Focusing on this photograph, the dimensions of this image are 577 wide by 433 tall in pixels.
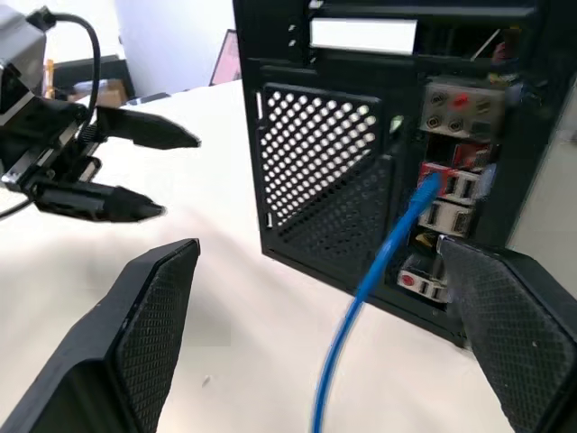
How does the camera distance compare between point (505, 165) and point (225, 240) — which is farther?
point (225, 240)

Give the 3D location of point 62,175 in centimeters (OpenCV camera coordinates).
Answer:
(-15.1, -2.8, 24.1)

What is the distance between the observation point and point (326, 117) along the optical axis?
0.22m

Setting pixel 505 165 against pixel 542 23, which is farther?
pixel 505 165

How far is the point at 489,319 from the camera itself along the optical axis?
0.08 metres

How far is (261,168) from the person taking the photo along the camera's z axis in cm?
28.0

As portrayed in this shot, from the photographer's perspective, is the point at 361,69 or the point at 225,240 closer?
the point at 361,69

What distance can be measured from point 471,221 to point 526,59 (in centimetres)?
8.9

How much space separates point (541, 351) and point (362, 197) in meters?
0.18

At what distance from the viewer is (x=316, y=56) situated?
0.20m

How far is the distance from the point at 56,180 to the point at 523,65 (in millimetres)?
268

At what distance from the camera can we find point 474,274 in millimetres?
85

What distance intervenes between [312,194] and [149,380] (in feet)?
0.68

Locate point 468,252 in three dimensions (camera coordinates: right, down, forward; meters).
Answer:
(0.046, 0.009, 0.088)

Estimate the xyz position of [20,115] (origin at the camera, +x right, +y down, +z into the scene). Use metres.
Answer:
(-0.164, -0.062, 0.219)

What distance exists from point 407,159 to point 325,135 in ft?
0.18

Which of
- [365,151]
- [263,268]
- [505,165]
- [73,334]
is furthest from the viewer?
[263,268]

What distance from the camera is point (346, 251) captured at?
27.5 cm

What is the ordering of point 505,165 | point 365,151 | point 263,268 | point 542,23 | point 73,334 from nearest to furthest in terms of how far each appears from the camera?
1. point 73,334
2. point 542,23
3. point 505,165
4. point 365,151
5. point 263,268

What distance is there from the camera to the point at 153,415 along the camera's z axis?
69 mm

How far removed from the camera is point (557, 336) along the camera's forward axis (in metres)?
0.06

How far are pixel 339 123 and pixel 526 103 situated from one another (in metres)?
0.10

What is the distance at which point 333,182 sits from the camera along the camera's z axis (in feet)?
0.81
